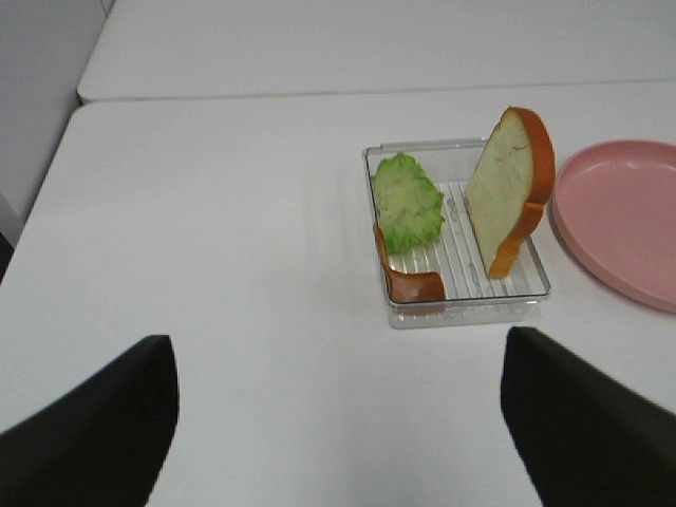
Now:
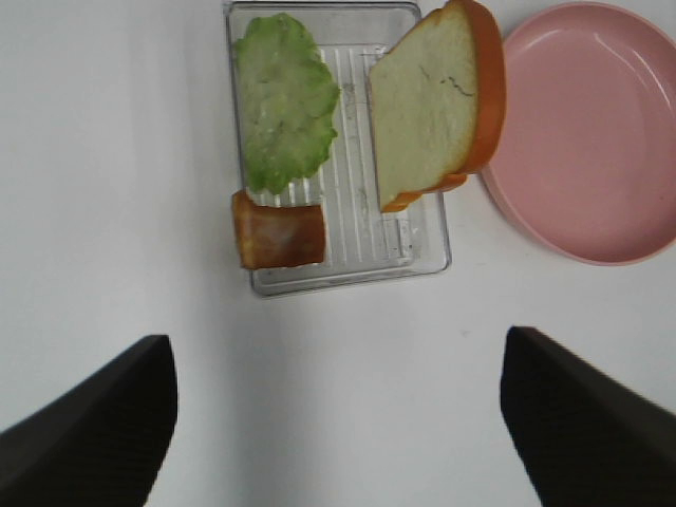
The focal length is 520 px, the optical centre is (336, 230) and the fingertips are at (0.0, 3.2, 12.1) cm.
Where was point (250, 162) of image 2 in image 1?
[383, 232]
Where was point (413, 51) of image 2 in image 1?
[489, 154]
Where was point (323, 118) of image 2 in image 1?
[433, 210]
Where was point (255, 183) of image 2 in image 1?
[387, 246]
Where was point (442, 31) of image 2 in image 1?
[503, 129]
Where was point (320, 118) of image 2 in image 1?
[431, 209]
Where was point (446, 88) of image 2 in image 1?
[512, 155]
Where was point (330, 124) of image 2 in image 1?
[439, 214]
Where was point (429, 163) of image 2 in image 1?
[512, 206]
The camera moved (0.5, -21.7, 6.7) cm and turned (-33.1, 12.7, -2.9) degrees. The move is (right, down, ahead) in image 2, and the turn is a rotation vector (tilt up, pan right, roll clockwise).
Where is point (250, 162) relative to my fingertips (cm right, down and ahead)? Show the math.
In image 1: (383, 232)
Lens distortion: small
Corrected for the turn = (383, 232) rotated by (33.1, -12.7, 2.9) degrees = (270, -109)
Parallax in y = -109 − 162 = -271 px
Pixels from centre = -109 − 230 = -339 px
Depth = (focal length × move down − pixels from centre × move ahead) ÷ parallax = (520 × (-21.7) − (-339) × 6.7) ÷ (-271) = (-11284 − (-2271.3)) ÷ (-271) = -9012.7 ÷ (-271) = 33.3 cm
Right of the camera = (x − centre x) × depth ÷ focal length = (250 − 336) × 33.3 ÷ 520 = -5.5 cm
Down from the camera = (y − centre y) × depth ÷ focal length = (162 − 230) × 33.3 ÷ 520 = -4.4 cm
Offset = (right, down, depth) − fingertips = (-5.5, -4.4, 33.3) − (0.0, 3.2, 12.1) = (-5.5, -7.6, 21.2) cm
Between the fingers? no
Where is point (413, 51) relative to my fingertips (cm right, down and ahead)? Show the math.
In image 1: (489, 154)
Lens distortion: small
Corrected for the turn = (489, 154) rotated by (33.1, -12.7, 2.9) degrees = (407, -207)
Parallax in y = -207 − 51 = -258 px
Pixels from centre = -207 − 230 = -437 px
Depth = (focal length × move down − pixels from centre × move ahead) ÷ parallax = (520 × (-21.7) − (-437) × 6.7) ÷ (-258) = (-11284 − (-2927.9)) ÷ (-258) = -8356.1 ÷ (-258) = 32.4 cm
Right of the camera = (x − centre x) × depth ÷ focal length = (413 − 336) × 32.4 ÷ 520 = 4.8 cm
Down from the camera = (y − centre y) × depth ÷ focal length = (51 − 230) × 32.4 ÷ 520 = -11.2 cm
Offset = (right, down, depth) − fingertips = (4.8, -11.2, 32.4) − (0.0, 3.2, 12.1) = (4.8, -14.4, 20.3) cm
Between the fingers? no
